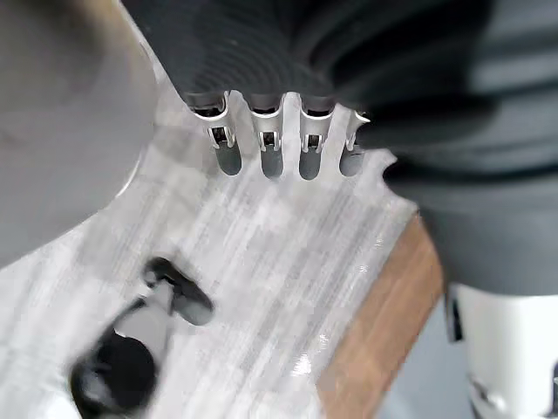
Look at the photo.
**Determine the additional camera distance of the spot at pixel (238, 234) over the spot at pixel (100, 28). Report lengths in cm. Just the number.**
46.1

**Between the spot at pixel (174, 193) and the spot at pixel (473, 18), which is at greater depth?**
spot at pixel (174, 193)

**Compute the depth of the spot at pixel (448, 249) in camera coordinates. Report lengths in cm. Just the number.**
6.1

